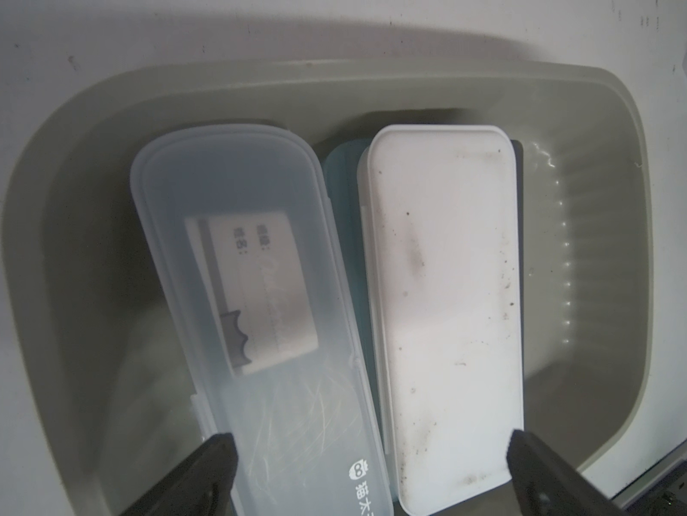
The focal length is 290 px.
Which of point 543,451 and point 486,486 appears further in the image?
point 486,486

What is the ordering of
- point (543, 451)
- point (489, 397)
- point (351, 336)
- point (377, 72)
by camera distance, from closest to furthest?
point (543, 451) → point (377, 72) → point (351, 336) → point (489, 397)

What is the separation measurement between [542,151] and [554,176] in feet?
0.080

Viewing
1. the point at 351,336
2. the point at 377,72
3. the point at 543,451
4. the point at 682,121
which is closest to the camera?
the point at 543,451

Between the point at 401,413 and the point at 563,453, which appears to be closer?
the point at 401,413

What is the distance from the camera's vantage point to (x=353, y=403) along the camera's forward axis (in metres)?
0.155

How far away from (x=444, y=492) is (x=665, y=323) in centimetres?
42.7

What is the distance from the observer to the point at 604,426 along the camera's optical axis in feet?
0.750

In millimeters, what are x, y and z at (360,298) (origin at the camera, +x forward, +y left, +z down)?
(166, -10, 22)

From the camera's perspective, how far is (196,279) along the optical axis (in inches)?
4.75

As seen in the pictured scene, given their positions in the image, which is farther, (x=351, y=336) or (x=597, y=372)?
(x=597, y=372)

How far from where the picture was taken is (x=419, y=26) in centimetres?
21.4

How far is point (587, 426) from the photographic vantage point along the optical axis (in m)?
0.231

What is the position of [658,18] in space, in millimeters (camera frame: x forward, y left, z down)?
(333, -357, -256)

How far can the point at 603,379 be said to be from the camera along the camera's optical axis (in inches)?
9.50

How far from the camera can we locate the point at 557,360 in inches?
10.41

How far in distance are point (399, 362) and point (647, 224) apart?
0.726 ft

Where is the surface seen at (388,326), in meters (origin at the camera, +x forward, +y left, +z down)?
(0.158, -0.025, 0.035)

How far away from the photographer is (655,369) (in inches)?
14.92

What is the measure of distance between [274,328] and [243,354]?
0.056 ft

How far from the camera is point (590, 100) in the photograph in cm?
19.5

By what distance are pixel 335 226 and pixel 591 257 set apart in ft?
0.756

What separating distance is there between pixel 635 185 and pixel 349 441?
26.7 centimetres
